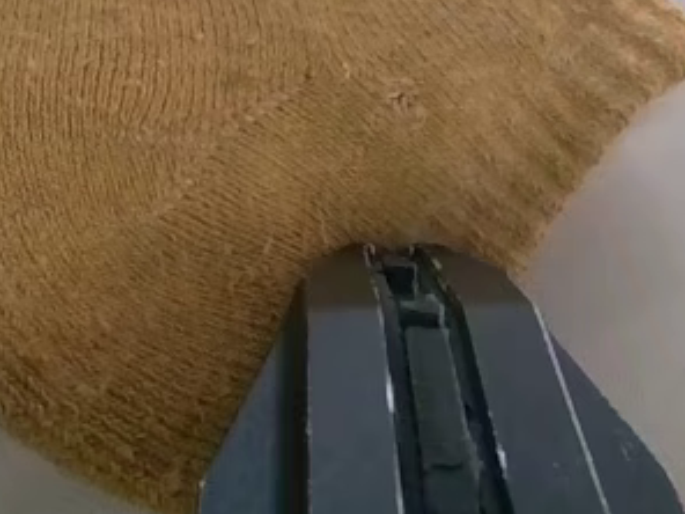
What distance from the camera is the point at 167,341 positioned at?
0.297 feet

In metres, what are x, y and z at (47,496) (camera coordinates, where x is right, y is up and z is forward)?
(-0.028, -0.022, 0.087)

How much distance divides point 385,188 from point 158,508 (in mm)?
39

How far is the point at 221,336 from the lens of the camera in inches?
3.63

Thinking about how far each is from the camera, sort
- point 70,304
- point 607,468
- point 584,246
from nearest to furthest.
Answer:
point 607,468 → point 70,304 → point 584,246

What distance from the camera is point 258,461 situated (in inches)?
2.59

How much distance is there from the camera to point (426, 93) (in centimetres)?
10.2

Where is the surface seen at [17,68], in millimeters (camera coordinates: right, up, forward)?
(-37, 22, 101)

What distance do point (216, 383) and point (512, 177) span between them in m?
0.04

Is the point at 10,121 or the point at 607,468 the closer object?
the point at 607,468

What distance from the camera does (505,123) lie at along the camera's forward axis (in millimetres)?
101

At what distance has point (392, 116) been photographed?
101 mm

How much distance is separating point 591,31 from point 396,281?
3.9 centimetres

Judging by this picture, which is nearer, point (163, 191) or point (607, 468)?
point (607, 468)

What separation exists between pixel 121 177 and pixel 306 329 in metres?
0.03

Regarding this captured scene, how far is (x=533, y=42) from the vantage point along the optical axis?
0.343ft

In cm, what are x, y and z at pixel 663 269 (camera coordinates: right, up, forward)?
(3.8, -0.1, 11.2)

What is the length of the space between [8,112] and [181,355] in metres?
0.03

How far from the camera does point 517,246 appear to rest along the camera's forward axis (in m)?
0.10

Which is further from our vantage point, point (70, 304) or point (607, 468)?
point (70, 304)

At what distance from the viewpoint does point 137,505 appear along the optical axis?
86 millimetres

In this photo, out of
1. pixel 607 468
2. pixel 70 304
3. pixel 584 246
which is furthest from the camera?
pixel 584 246

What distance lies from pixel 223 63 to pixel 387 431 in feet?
0.18
